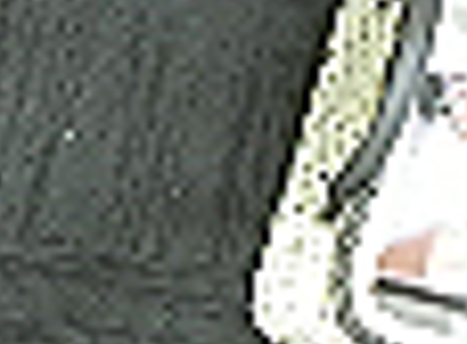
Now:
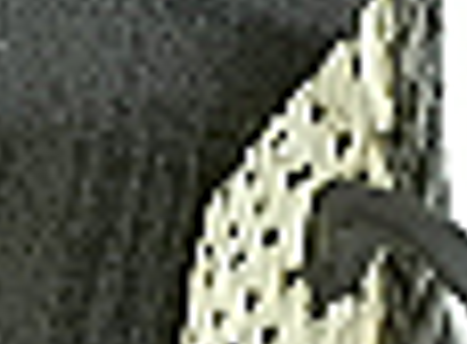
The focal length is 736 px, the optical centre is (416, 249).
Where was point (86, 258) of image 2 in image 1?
[236, 138]
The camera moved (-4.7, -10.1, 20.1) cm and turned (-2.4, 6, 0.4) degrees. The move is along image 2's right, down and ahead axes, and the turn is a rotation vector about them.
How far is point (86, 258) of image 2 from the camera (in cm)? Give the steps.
In image 1: (236, 138)
Lens distortion: small
Without the rotation = (236, 138) rotated by (2.4, -6, -0.4) degrees = (149, 104)
Shift in y = 104 − 258 = -154 px
Pixels from centre = 104 − 249 = -145 px
Depth = (focal length × move down − pixels from centre × move ahead) ÷ shift = (736 × (-10.1) − (-145) × 20.1) ÷ (-154) = (-7433.6 − (-2914.5)) ÷ (-154) = -4519.1 ÷ (-154) = 29.3 cm
